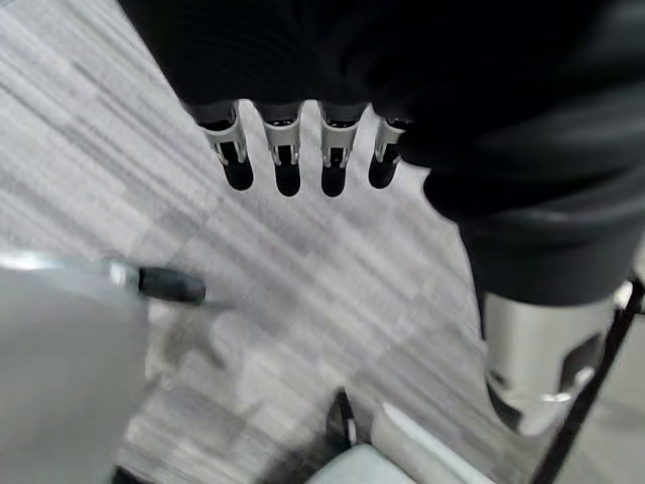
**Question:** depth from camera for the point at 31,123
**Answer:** Roughly 19.4 inches.

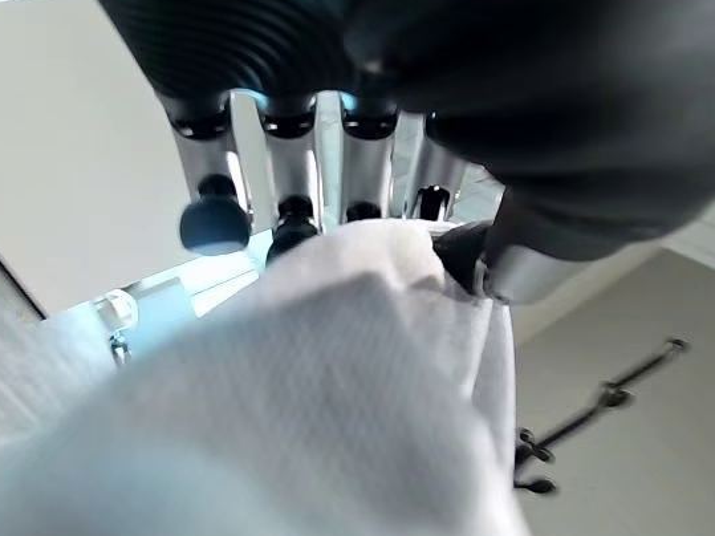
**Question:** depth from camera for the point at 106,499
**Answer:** Roughly 2.6 inches.

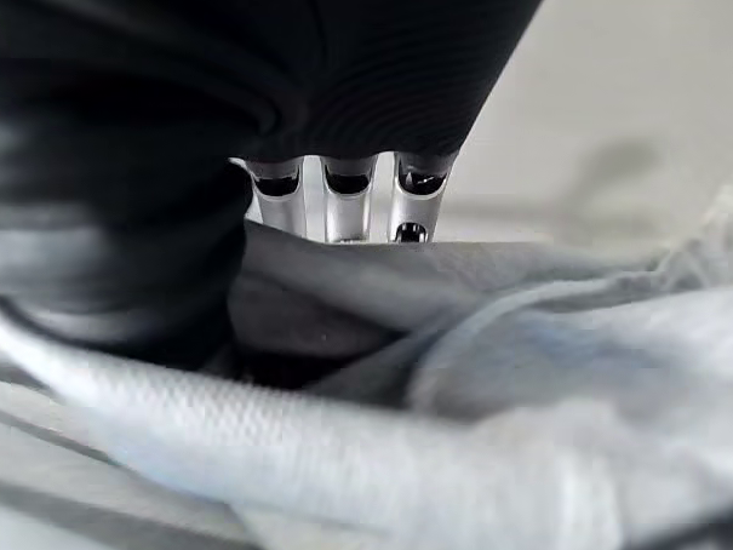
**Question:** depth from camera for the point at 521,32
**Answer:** Roughly 2.7 inches.

